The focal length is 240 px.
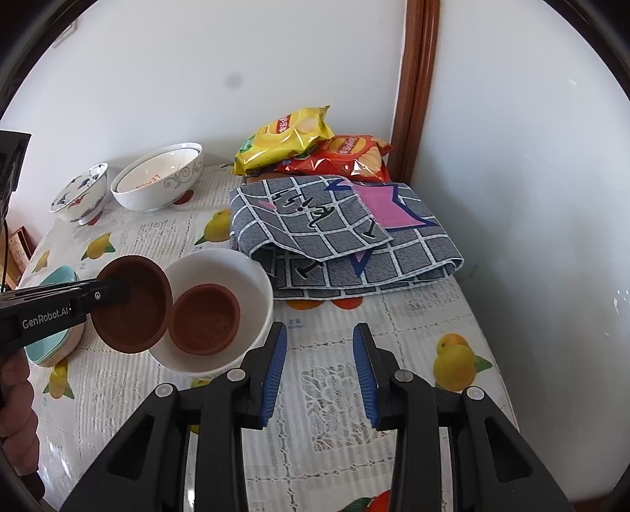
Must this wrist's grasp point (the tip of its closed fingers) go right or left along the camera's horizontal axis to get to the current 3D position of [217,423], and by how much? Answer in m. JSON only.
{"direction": "left", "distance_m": 0.029}

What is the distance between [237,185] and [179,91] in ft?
0.88

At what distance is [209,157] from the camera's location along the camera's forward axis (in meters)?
0.47

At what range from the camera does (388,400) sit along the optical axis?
65 millimetres

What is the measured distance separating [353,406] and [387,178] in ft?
1.02

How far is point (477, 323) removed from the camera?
9.53 inches

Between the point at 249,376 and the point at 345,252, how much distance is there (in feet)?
0.64

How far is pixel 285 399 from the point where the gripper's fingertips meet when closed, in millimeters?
103

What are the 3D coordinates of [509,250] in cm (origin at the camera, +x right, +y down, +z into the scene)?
(30.1, -2.9, 29.9)

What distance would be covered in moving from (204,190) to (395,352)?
0.41 m

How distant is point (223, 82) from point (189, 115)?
0.331 ft

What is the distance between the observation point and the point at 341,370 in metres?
0.21

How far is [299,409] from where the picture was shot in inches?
7.21

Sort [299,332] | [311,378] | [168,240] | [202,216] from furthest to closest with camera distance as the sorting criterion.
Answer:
1. [202,216]
2. [168,240]
3. [299,332]
4. [311,378]

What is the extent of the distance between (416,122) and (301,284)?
47.1 cm

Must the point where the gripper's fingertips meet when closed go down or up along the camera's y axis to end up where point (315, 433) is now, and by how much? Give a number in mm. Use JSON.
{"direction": "down", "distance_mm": 101}

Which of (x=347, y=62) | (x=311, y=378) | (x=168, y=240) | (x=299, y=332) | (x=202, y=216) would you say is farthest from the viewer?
(x=347, y=62)

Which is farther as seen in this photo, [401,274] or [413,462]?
[401,274]

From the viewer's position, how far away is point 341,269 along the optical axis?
0.858 ft

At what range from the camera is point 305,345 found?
0.22 m

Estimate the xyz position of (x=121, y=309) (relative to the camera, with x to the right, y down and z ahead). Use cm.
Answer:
(-15.1, 3.1, 13.7)

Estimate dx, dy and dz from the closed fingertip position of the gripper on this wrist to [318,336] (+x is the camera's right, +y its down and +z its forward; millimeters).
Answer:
(-2, 29, 101)

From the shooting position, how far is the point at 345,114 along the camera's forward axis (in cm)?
46.8

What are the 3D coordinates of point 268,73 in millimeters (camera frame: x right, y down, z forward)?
(-105, -396, 368)

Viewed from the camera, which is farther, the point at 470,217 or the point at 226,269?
the point at 470,217

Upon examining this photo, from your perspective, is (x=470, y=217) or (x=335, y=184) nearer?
(x=335, y=184)

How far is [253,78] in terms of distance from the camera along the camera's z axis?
14.53 inches
